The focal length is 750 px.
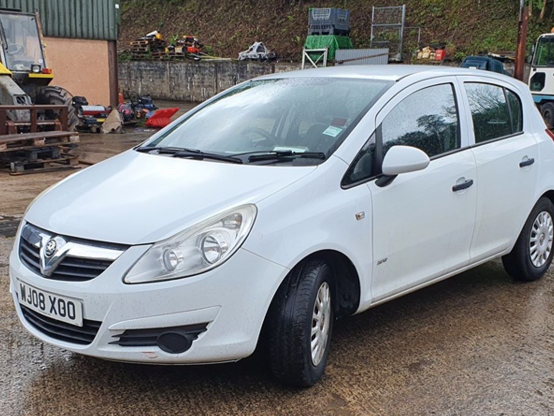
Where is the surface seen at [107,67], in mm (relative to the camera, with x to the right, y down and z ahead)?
(-4541, -3756, 20484)

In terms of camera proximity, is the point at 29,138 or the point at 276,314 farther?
the point at 29,138

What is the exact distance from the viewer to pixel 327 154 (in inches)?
149

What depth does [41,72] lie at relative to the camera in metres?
14.4

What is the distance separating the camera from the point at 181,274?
313cm

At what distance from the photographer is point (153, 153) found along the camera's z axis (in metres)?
4.28

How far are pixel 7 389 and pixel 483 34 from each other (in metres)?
17.0

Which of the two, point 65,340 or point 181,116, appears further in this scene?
point 181,116

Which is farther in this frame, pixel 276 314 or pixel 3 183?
pixel 3 183

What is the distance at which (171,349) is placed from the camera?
3.18 m

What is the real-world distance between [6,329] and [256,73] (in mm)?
22207

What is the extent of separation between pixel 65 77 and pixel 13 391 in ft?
55.7

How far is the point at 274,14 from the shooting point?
3647 centimetres

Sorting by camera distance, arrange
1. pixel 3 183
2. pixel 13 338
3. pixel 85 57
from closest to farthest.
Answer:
pixel 13 338 → pixel 3 183 → pixel 85 57

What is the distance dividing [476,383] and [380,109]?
5.00 feet

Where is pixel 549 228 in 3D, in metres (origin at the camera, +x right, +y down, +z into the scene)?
(2.01, 0.15, 5.44)

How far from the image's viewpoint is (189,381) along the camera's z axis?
3627mm

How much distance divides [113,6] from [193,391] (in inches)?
725

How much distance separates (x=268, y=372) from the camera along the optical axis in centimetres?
364

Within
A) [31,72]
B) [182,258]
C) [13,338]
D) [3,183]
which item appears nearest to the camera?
[182,258]

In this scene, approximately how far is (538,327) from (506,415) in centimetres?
130

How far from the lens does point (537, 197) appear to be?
5.14 metres

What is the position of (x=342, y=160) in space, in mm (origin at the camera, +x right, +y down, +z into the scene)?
(328, -236, 3750)
